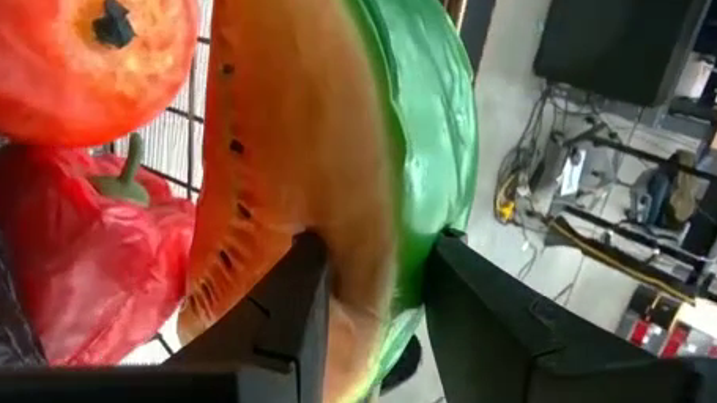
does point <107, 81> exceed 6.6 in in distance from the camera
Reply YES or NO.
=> NO
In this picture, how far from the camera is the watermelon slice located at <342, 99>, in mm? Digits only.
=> 88
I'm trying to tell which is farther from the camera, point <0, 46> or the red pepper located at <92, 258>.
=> red pepper located at <92, 258>
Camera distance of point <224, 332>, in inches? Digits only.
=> 2.5
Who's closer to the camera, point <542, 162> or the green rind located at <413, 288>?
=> green rind located at <413, 288>
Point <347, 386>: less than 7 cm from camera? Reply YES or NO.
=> NO
